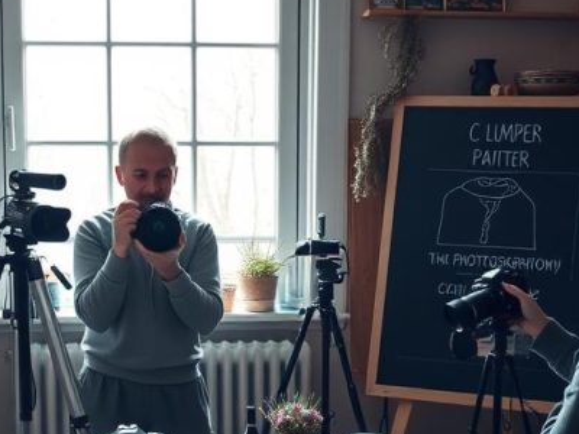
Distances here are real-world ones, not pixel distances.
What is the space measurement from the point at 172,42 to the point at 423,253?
43.4 inches

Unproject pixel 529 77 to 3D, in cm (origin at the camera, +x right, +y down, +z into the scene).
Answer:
(76, -44, 371)

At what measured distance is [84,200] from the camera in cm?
387

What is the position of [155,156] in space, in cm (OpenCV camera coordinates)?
(-35, -15, 296)

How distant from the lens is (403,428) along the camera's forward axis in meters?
3.65

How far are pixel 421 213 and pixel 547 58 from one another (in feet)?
2.46

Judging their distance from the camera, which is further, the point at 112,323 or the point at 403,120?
the point at 403,120

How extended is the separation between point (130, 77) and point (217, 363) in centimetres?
101

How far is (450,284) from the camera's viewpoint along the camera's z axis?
3.62 metres

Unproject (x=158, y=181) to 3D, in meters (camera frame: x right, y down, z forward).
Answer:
(-0.34, -0.09, 2.98)

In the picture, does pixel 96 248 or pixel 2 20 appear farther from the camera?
pixel 2 20

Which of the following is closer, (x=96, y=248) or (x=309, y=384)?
(x=96, y=248)

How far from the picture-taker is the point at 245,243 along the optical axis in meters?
3.97

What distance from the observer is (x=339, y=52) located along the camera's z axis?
3.82 metres

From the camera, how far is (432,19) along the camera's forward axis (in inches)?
152

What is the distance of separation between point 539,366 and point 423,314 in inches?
15.3

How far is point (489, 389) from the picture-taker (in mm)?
3599

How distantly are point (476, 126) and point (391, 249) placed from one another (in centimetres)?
47

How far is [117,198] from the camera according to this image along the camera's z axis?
3842mm

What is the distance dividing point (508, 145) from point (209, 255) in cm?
111

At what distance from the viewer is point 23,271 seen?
296 centimetres
